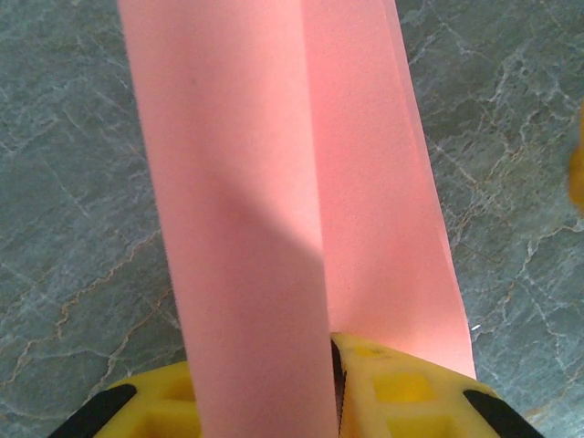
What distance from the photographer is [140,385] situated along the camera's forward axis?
0.07m

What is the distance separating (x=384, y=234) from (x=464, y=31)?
0.177 feet

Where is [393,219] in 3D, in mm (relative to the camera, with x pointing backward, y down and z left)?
(-91, 0, -27)

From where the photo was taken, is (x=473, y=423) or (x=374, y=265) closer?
(x=473, y=423)

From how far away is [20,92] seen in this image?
0.08 m

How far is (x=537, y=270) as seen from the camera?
0.10 meters

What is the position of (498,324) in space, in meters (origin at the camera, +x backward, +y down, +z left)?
(-0.098, 0.029, -0.058)

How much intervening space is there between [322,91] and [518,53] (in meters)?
0.05

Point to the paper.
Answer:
(275,182)

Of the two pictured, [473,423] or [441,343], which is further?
[441,343]

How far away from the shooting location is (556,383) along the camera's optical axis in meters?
0.10

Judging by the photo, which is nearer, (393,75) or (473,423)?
(473,423)

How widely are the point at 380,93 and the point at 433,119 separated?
0.01 metres

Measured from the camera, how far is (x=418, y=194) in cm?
9.1

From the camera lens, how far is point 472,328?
97mm

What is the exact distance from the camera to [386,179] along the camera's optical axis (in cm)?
8.9

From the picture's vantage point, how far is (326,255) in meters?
0.09
